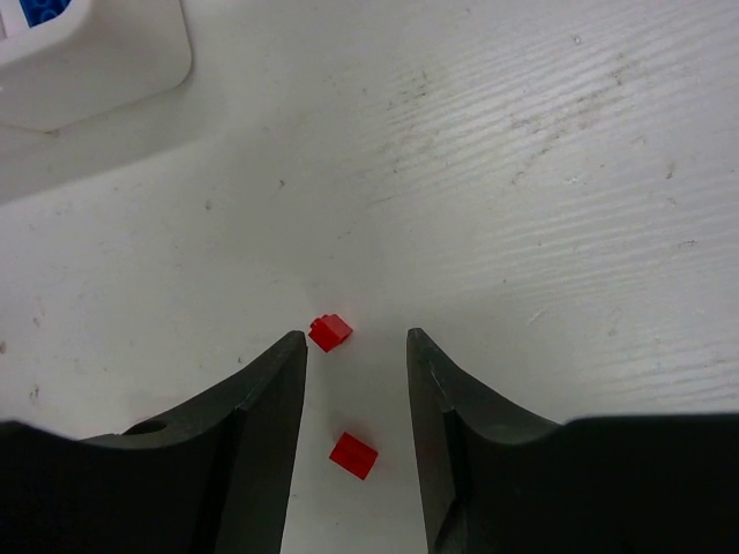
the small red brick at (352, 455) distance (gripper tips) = 52 mm
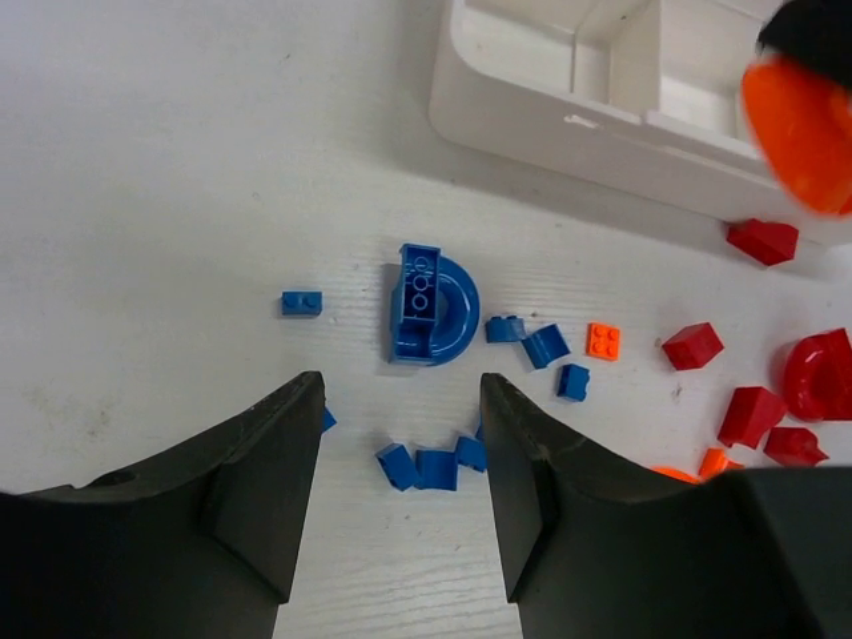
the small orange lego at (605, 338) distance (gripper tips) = 140 mm
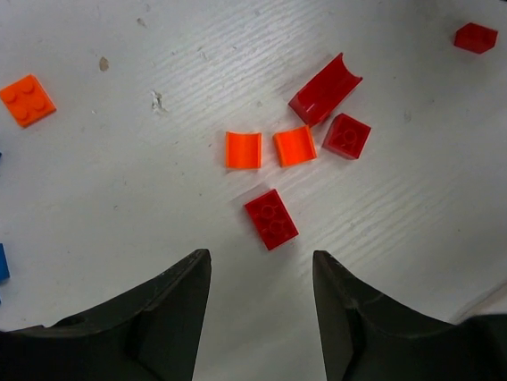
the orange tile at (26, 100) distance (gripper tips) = 121 mm
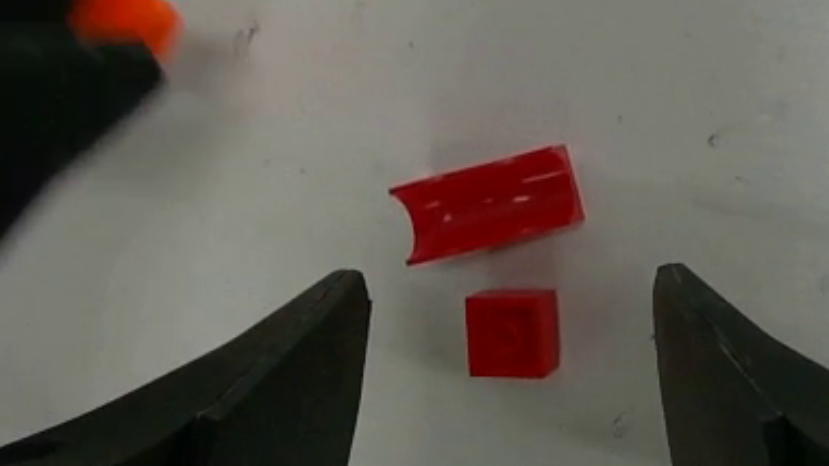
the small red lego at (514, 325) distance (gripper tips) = 24 mm
